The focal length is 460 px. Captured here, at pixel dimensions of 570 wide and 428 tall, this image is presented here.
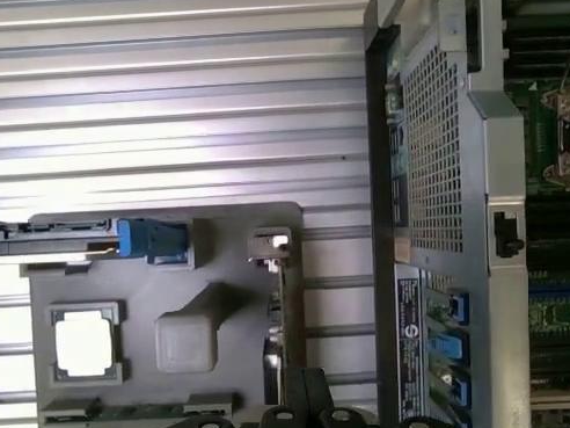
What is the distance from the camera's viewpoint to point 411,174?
0.993 ft

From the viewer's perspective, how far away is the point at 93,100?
370 mm

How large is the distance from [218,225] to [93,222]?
6.12 inches

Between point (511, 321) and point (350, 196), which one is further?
point (350, 196)

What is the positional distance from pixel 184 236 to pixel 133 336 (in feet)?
0.324

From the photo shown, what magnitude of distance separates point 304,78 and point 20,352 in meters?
0.321

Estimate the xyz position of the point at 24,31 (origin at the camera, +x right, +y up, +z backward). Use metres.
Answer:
(-0.213, 0.149, -0.372)

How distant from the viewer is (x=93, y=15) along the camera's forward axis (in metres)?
0.373

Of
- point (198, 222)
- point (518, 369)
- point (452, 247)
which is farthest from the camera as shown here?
point (198, 222)

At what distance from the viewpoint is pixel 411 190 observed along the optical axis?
11.96 inches

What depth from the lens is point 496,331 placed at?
0.637 feet

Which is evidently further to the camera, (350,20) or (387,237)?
(350,20)

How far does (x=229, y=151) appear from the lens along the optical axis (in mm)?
369

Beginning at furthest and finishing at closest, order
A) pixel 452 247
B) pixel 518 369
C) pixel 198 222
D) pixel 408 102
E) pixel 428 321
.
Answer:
1. pixel 198 222
2. pixel 428 321
3. pixel 408 102
4. pixel 452 247
5. pixel 518 369

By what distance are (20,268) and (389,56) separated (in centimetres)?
30.5

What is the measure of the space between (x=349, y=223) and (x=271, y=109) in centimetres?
11.0

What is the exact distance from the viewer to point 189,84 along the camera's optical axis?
0.372 m

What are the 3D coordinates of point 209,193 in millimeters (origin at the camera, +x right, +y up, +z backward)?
(-61, 16, -367)

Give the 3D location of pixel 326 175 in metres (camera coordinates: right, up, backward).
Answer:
(0.033, 0.030, -0.369)

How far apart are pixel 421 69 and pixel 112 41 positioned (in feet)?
0.807

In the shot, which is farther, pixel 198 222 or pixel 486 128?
pixel 198 222

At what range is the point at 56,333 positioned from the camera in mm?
335

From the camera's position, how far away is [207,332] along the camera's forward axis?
8.55 inches
